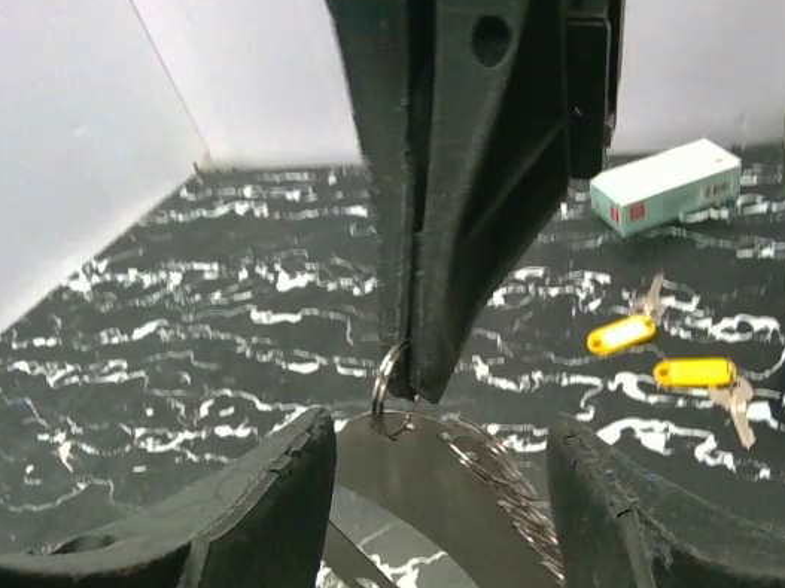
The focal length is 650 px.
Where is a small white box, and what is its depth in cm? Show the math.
Location: (681, 182)
Edge pixels: (595, 210), (740, 162)
Size in the image = √((740 − 595)² + (210 − 162)²) = 153 px
True size ≈ 12.5 cm
Distance = focal length × true size / size in the image = 650 × 12.5 / 153 = 53.1 cm
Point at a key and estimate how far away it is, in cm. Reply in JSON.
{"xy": [633, 331], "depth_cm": 44.5}
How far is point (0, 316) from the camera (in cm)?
64.3
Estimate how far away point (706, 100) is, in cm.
65.2
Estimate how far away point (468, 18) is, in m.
0.13
